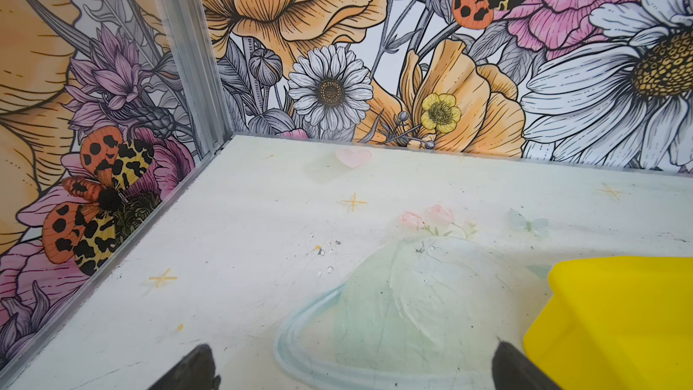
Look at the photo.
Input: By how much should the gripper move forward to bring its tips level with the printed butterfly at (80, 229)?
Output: The approach depth from the fingertips to the printed butterfly at (80, 229) is about 185 mm.
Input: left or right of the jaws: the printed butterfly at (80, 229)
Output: Aligning the TCP with the printed butterfly at (80, 229) requires a shift to the left.
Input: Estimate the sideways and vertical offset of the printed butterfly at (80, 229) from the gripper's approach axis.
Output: Aligning the claw with the printed butterfly at (80, 229) in the end effector's frame takes 274 mm left and 65 mm down.
